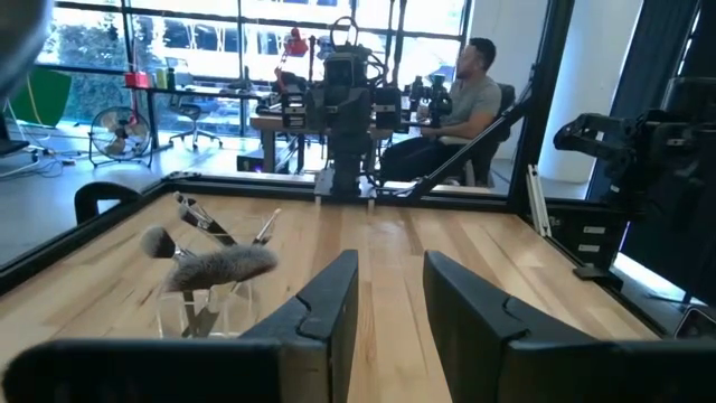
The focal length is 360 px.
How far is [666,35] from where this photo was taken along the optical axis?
90.61 inches

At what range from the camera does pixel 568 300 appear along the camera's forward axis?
464mm

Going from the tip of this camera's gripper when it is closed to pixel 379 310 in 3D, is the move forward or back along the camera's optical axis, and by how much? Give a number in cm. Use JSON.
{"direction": "forward", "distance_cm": 30.6}

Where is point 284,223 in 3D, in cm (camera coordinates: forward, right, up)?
(63.2, -13.1, -3.2)

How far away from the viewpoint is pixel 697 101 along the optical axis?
63.0 centimetres

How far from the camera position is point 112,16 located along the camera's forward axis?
359.3 centimetres

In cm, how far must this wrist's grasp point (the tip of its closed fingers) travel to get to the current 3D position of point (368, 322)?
30.5

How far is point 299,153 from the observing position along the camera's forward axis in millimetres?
2740

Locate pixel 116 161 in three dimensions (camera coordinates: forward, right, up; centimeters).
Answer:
(374.9, -253.9, 45.1)

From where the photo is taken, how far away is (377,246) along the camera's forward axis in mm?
574

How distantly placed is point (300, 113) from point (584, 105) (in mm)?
3739

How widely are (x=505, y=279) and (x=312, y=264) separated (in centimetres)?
26.8

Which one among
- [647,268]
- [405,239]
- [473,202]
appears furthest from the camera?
[647,268]

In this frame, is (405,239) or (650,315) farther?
(405,239)

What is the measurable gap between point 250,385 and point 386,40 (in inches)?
154.17

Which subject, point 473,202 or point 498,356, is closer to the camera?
point 498,356

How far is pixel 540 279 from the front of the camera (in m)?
0.510

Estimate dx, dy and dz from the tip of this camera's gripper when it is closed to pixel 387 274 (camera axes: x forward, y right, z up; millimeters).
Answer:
(384, 27, -76)

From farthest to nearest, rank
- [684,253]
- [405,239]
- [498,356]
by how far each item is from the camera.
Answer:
[684,253] > [405,239] > [498,356]

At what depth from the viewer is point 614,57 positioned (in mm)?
3263

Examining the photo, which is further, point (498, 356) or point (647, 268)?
point (647, 268)

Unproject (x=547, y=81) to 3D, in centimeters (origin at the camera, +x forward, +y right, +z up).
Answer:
(67.2, 35.0, 23.1)

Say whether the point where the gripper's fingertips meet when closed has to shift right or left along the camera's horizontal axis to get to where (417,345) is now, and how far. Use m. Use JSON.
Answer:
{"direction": "right", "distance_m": 0.048}

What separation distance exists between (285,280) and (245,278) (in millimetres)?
210

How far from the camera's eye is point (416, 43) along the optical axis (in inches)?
139.68

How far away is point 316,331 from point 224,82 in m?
4.200

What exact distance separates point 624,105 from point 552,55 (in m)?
2.517
